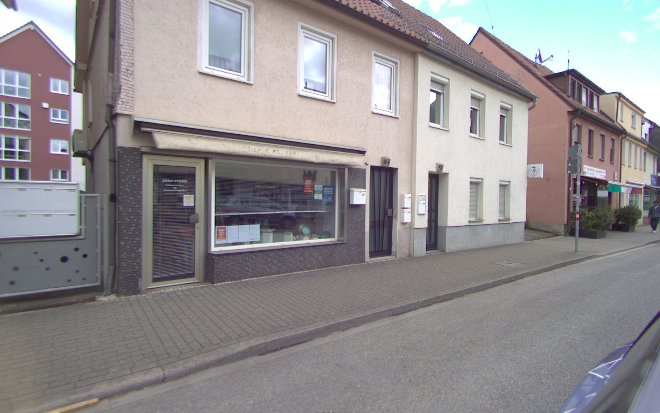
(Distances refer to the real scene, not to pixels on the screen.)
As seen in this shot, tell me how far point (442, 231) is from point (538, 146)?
394 inches

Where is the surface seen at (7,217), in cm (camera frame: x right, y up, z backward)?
(-409, -19, -438)

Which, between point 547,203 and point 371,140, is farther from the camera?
point 547,203

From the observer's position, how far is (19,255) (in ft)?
14.6

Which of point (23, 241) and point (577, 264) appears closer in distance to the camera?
point (23, 241)

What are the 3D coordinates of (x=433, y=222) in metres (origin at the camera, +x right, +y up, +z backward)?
(3.09, -0.54, -9.72)

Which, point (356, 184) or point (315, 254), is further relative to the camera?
point (356, 184)

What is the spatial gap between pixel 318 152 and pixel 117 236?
11.9 feet

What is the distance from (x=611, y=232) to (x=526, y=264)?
1347 cm

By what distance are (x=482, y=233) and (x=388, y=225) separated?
4.05 m

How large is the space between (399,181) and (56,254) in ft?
22.5

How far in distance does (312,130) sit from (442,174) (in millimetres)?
4705

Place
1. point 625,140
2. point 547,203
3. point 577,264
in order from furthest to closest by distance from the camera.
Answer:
1. point 625,140
2. point 547,203
3. point 577,264

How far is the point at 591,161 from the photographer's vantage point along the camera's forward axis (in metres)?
17.3

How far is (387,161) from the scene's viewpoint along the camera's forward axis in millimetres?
8039

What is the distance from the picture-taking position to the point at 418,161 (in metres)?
8.76

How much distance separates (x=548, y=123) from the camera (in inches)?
629

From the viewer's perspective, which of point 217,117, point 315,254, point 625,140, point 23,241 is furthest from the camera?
point 625,140

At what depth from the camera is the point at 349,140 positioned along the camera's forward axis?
294 inches

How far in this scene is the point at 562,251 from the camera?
10.5 metres

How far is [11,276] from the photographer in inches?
174

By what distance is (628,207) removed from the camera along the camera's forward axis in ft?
62.3

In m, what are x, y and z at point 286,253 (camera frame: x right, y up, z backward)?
(-0.76, -0.95, -6.53)
